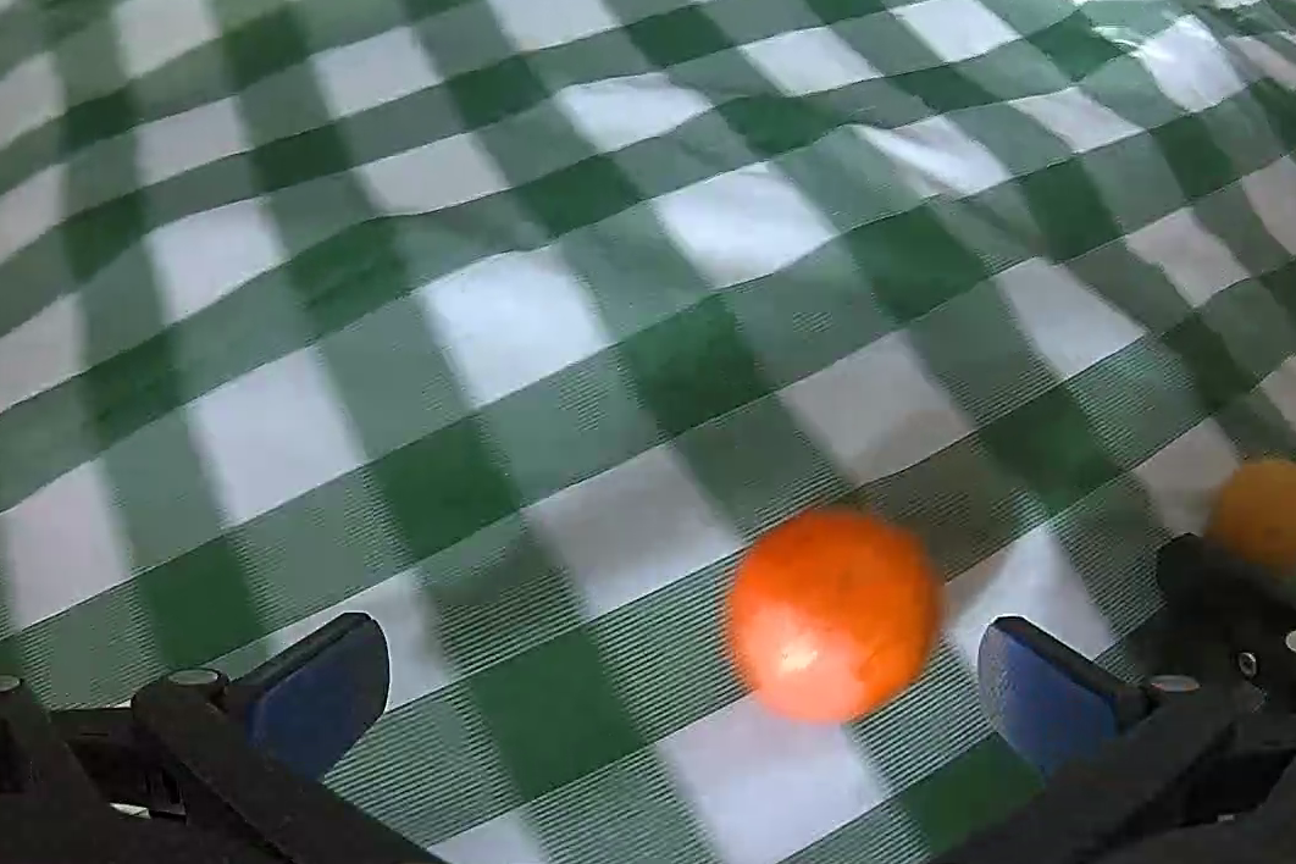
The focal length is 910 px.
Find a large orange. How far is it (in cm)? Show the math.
Position in the image: (834, 601)
Opposite edges: (833, 508), (833, 721)
Apparent size = 721 − 508 = 213 px
Physical size ≈ 3.7 cm
Distance = focal length × physical size ÷ apparent size = 910 × 3.7 ÷ 213 = 15.8 cm
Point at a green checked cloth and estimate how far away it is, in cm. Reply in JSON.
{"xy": [433, 110], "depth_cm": 24.2}
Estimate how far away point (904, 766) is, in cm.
15.3
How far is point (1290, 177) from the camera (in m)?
0.242
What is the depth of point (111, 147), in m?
0.228
